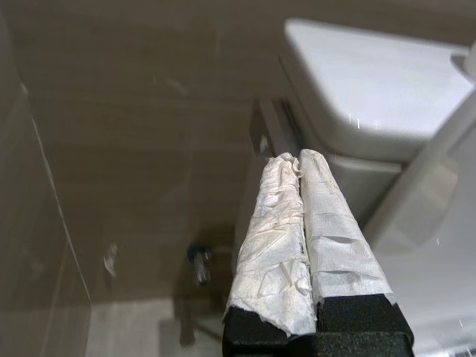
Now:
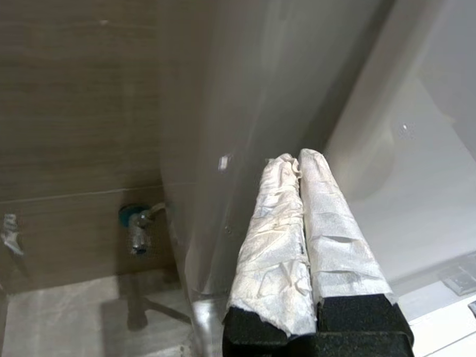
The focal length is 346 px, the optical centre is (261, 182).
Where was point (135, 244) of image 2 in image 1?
[199, 278]
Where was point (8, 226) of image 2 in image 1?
[110, 254]
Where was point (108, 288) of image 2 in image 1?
[166, 309]
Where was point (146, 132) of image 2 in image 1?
[219, 197]
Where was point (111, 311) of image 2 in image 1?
[167, 328]
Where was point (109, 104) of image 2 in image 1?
[199, 178]
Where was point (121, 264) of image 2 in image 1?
[178, 290]
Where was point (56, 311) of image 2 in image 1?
[126, 323]
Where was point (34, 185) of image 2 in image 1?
[135, 227]
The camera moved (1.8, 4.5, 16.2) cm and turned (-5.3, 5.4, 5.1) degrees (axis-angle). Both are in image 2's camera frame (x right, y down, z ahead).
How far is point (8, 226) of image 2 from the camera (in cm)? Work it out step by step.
Same point in image 1: (110, 254)
Lens distortion: small
With the camera's turn undone = (110, 254) rotated by (5.3, -5.4, -5.1) degrees = (78, 239)
Shift in x = 78 − 8 = 70 px
Pixels from centre = 78 − 261 = -183 px
Depth = (focal length × move right − pixels from centre × move ahead) ÷ shift = (346 × 1.8 − (-183) × 16.2) ÷ 70 = (622.8 − (-2964.6)) ÷ 70 = 3587.4 ÷ 70 = 51.2 cm
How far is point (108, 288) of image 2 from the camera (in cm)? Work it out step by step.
Same point in image 1: (166, 309)
Lens distortion: small
With the camera's turn undone = (166, 309) rotated by (5.3, -5.4, -5.1) degrees = (144, 286)
Shift in x = 144 − 108 = 36 px
Pixels from centre = 144 − 261 = -117 px
Depth = (focal length × move right − pixels from centre × move ahead) ÷ shift = (346 × 1.8 − (-117) × 16.2) ÷ 36 = (622.8 − (-1895.4)) ÷ 36 = 2518.2 ÷ 36 = 69.9 cm
